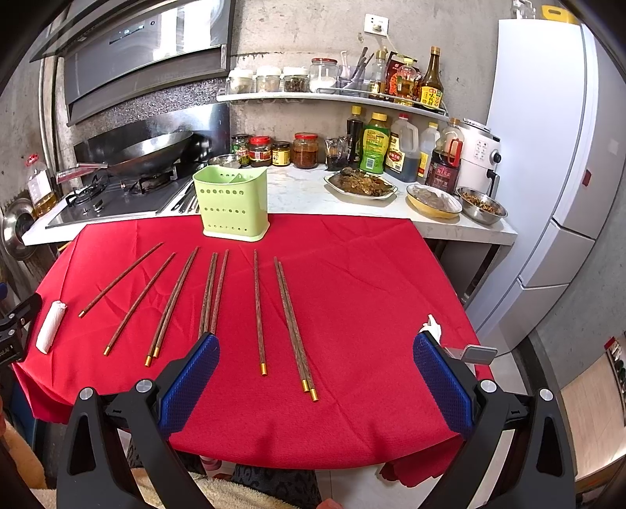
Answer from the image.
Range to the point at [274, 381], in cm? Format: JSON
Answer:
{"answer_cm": 27.3}
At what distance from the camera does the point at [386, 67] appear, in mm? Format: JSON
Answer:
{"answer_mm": 589}
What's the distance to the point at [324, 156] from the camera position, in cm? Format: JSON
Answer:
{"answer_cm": 88.6}
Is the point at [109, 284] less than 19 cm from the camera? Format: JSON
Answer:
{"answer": false}
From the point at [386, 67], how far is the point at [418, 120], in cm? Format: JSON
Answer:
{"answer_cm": 24.8}
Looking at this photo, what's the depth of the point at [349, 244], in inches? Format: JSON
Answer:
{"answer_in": 19.3}
